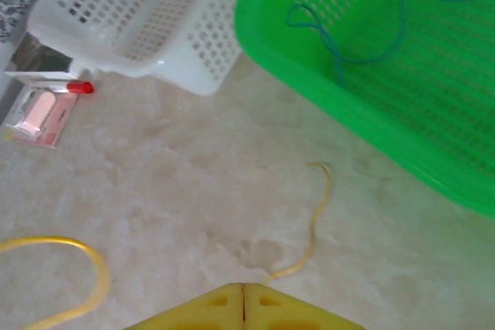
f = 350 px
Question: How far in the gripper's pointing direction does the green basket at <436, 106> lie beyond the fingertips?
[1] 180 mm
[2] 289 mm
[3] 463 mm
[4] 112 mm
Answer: 1

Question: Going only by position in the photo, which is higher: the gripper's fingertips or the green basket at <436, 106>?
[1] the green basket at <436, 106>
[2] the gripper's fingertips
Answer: 1

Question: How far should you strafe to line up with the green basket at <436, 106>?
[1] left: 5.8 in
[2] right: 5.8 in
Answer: 2

